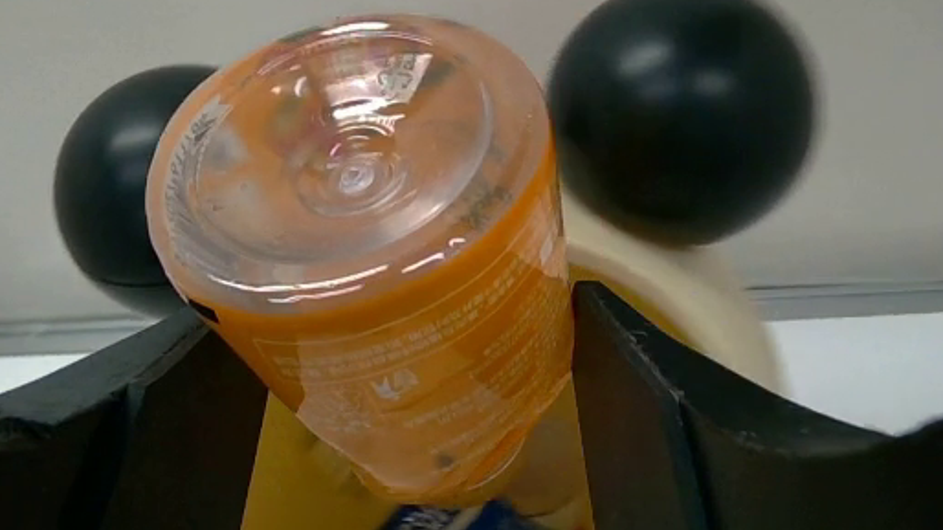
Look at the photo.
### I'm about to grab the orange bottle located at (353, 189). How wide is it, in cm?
~6 centimeters

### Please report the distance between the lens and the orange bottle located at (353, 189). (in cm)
~11 centimeters

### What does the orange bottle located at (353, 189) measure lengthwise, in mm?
~85 millimeters

